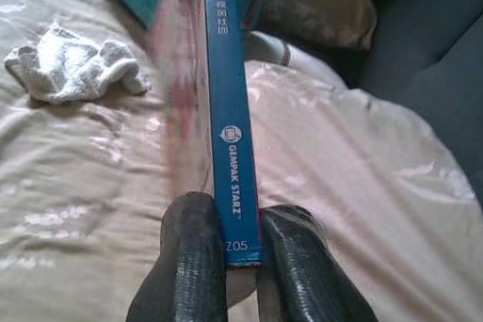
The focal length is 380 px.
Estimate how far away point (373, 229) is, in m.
0.419
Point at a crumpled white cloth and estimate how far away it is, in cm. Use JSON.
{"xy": [73, 66], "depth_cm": 54.3}
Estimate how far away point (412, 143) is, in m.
0.558
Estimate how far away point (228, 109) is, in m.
0.095
